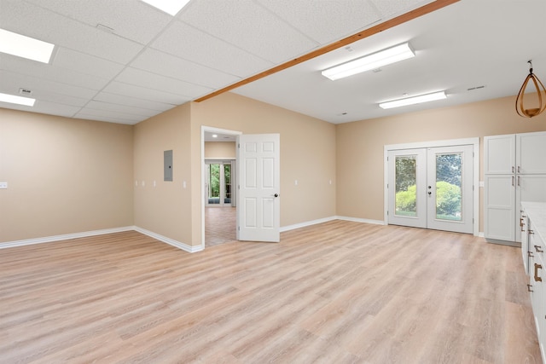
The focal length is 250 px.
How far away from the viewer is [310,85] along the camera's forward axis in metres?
4.47

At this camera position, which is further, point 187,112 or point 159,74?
point 187,112

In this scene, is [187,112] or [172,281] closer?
[172,281]

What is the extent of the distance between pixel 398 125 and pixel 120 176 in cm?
731

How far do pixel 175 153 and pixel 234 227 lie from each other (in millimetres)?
2698

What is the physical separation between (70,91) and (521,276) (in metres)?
6.90

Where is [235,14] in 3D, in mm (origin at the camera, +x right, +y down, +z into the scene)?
(-306, -1386, 2045)

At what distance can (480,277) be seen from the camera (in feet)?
10.7

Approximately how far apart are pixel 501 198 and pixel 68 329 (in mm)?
6776

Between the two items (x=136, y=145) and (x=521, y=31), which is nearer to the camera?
(x=521, y=31)

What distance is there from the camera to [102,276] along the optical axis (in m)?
3.37

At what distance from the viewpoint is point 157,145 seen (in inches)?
215

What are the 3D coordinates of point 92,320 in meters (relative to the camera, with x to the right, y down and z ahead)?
(-1.70, 1.31, 2.34)

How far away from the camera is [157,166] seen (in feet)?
18.0

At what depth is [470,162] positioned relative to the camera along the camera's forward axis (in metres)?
5.55

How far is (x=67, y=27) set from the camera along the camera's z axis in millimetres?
2180

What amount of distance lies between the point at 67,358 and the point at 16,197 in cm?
482

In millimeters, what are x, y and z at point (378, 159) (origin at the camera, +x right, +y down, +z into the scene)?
(2930, -617, 6895)

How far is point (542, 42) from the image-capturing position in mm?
3027

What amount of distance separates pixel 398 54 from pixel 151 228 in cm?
575

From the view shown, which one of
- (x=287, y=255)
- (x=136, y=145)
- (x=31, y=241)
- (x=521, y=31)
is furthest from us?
(x=136, y=145)

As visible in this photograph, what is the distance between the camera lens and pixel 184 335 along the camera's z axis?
2.11 metres

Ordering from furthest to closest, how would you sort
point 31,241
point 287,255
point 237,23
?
point 31,241 > point 287,255 > point 237,23
